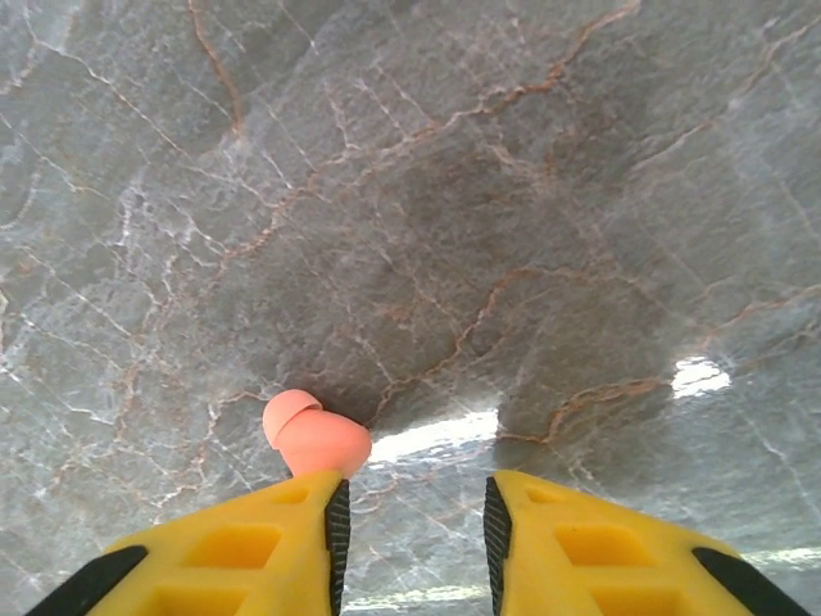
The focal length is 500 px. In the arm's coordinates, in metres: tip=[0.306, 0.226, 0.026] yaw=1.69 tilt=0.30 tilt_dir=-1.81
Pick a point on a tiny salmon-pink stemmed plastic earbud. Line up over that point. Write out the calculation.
Tiny salmon-pink stemmed plastic earbud: pixel (314, 439)
Spot straight below the gripper: (432, 457)
Gap right in the picture: about -0.022 m
Gap up in the picture: about 0.006 m
Picture right, in the arm's axes = (cos(yaw), sin(yaw)) = (cos(1.69), sin(1.69)) = (-0.119, 0.993)
Picture up, in the arm's axes = (-sin(yaw), cos(yaw)) = (-0.993, -0.119)
Move = gap right * picture right + gap up * picture up = -0.022 * (-0.119, 0.993) + 0.006 * (-0.993, -0.119) = (-0.003, -0.023) m
Goal = tip + move = (0.306, 0.226) + (-0.003, -0.023) = (0.303, 0.203) m
Length of the move = sqrt((-0.003)^2 + (-0.023)^2) = 0.023 m
Lined up to begin with (within 0.02 m)? 0.023 >= 0.02, so no
